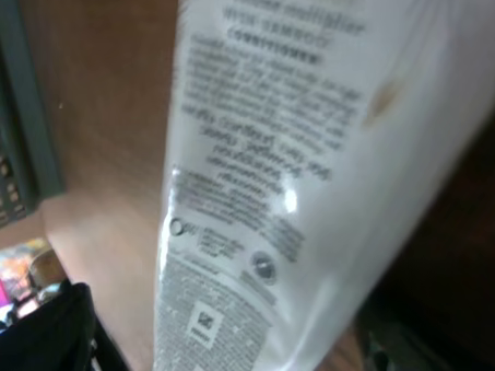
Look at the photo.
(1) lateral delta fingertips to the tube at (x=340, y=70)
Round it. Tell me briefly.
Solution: 2 centimeters to the right.
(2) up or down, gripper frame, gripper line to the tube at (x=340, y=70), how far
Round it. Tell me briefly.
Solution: 6 centimeters up relative to the gripper axis.
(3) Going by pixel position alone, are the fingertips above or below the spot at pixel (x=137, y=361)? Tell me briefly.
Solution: In the picture, the fingertips are above the spot at pixel (x=137, y=361).
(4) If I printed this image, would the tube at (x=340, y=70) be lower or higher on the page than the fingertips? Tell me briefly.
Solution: The tube at (x=340, y=70) is higher in the image.
